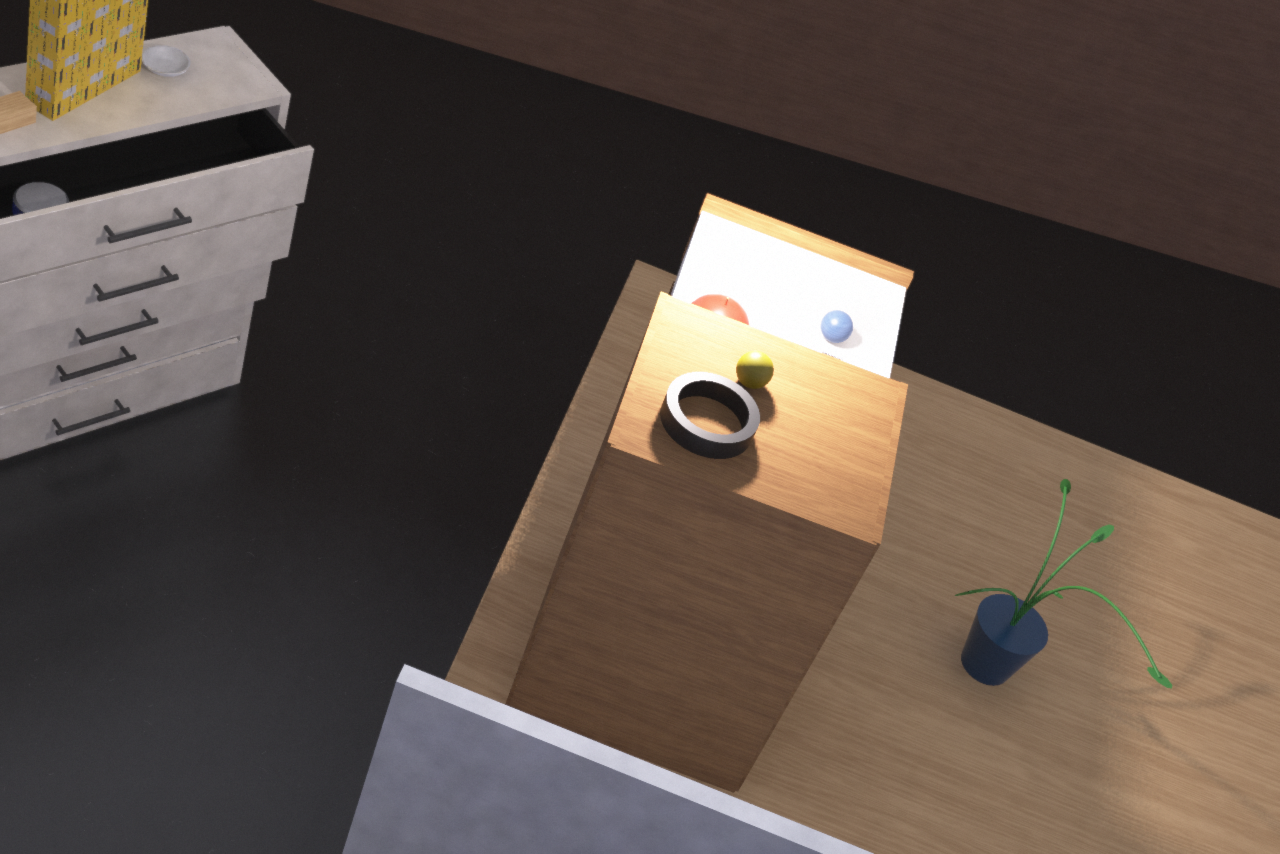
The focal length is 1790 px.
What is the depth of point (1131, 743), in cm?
230.9
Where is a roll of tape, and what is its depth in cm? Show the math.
Position in the image: (699, 436)
Edge pixels: (666, 395), (753, 435)
Span in pixels = sqrt((753 - 666)**2 + (435 - 395)**2) = 96 px
Real span ~ 9.7 cm
Distance from the camera = focal length * real span / span in pixels = 1790 * 9.7 / 96 = 180.9 cm
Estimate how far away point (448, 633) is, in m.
3.258
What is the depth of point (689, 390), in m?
1.838
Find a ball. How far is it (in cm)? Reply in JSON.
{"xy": [754, 369], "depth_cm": 185.5}
